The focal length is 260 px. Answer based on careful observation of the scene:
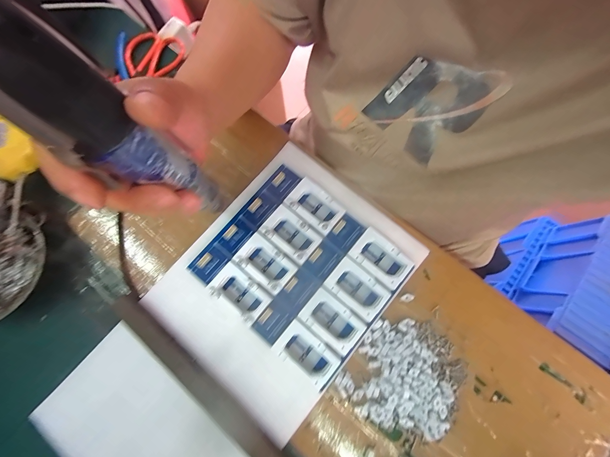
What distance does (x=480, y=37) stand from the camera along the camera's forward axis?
18.5 centimetres

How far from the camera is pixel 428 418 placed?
0.255 m

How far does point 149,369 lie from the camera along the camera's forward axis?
284 millimetres

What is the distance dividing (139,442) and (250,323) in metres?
0.167

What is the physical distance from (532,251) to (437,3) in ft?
2.731

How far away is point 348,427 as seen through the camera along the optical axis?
0.872ft

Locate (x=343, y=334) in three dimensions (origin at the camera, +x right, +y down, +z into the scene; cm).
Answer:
(4.0, 11.1, 27.3)

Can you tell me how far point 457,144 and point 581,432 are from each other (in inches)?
12.46

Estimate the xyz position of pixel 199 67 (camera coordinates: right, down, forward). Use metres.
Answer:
(-0.098, -0.150, 0.242)

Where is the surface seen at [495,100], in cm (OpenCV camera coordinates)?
(14.6, -9.8, 20.0)

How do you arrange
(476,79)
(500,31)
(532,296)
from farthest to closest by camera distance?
(532,296) > (476,79) > (500,31)

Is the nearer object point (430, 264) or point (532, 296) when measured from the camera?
point (430, 264)

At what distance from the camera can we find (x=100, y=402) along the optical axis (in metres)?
0.268

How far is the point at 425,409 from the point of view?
0.840 feet

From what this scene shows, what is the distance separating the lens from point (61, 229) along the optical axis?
31.6 centimetres

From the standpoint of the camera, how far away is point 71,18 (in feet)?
1.104

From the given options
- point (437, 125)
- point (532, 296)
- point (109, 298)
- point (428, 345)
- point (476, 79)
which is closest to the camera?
point (476, 79)

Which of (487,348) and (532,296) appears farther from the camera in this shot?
(532,296)

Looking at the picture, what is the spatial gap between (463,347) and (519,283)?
24.38 inches

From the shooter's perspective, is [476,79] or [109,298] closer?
[476,79]

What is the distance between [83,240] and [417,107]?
40.2cm

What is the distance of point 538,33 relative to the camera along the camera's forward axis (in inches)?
6.56

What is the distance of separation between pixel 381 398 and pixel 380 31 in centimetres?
33.6
